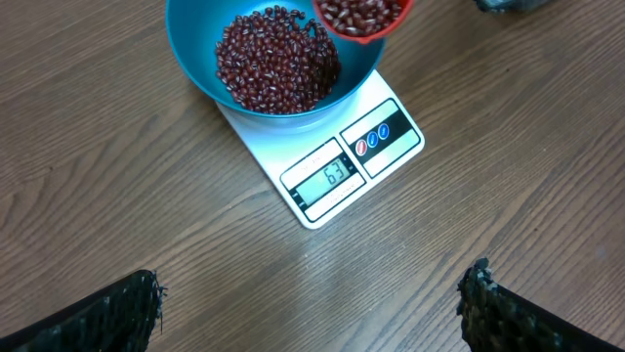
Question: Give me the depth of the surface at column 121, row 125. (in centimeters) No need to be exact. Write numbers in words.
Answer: Thirty-two centimetres

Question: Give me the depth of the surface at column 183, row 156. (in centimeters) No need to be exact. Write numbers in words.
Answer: Thirty-two centimetres

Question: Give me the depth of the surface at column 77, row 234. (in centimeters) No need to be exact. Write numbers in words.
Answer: Twenty-nine centimetres

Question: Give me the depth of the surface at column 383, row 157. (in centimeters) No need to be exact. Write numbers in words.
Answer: Thirty-two centimetres

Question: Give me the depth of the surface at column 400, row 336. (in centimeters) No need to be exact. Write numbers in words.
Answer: Thirty centimetres

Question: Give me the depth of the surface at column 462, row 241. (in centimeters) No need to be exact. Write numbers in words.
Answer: Thirty-two centimetres

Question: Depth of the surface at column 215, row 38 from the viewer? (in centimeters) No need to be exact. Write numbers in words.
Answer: Twenty-nine centimetres

